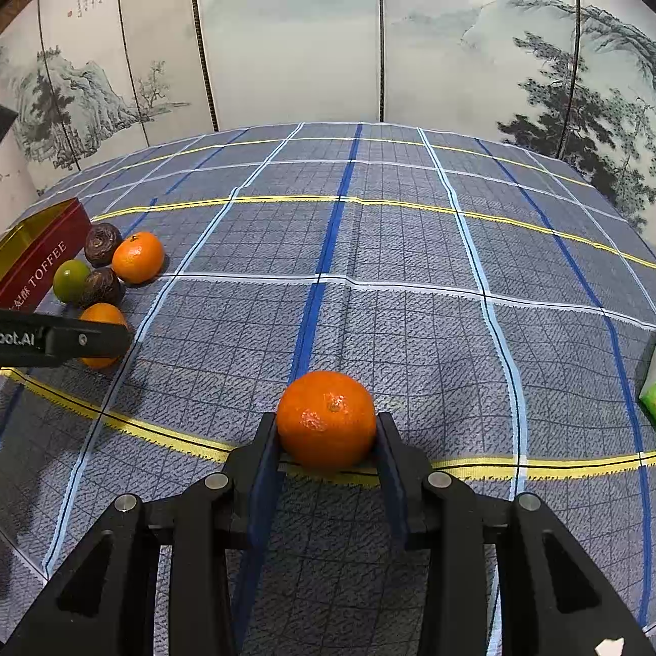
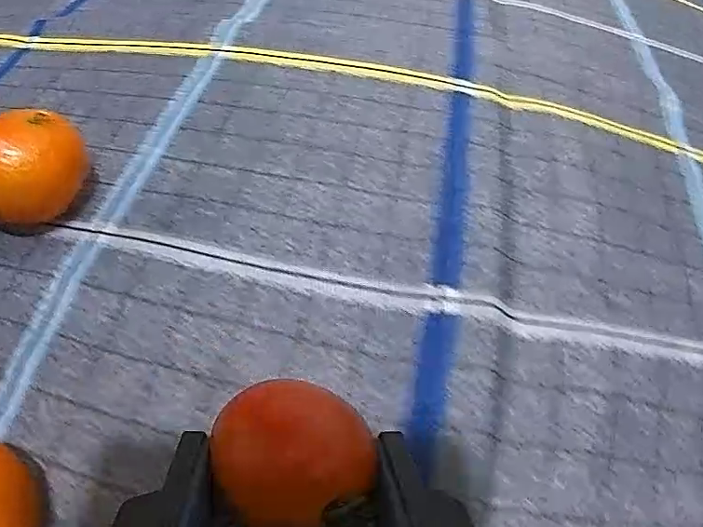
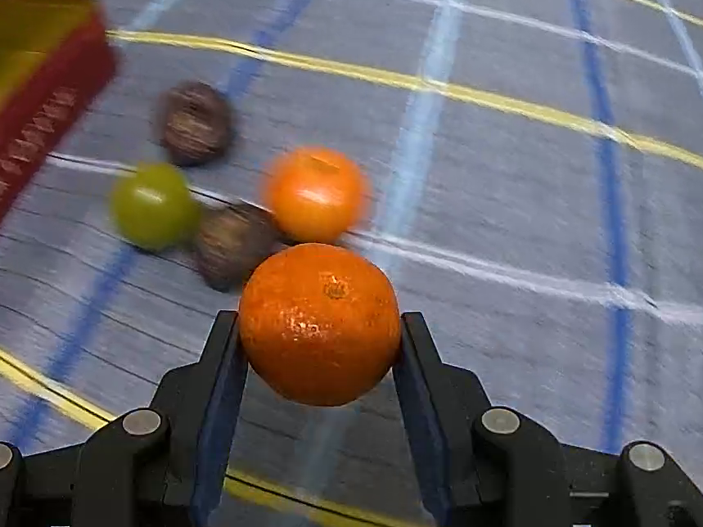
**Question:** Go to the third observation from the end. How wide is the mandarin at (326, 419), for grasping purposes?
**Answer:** 1.4 inches

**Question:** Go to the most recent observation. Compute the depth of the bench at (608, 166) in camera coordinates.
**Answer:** 9.2 inches

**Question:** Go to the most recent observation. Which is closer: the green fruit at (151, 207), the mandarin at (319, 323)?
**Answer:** the mandarin

